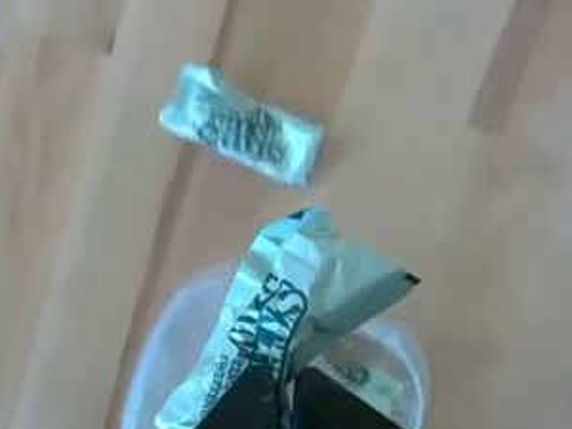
Please report the distance between the lens and the packet at [212, 117]. Reply in plain English. -> Maybe 21.8 cm.
Give your best guess for how wide the packet at [212, 117] is. Reply in plain English. -> Looks like 2.1 cm.
how long is the packet at [212, 117] actually, not in the image
Reply in plain English. -> Approximately 5.4 cm.
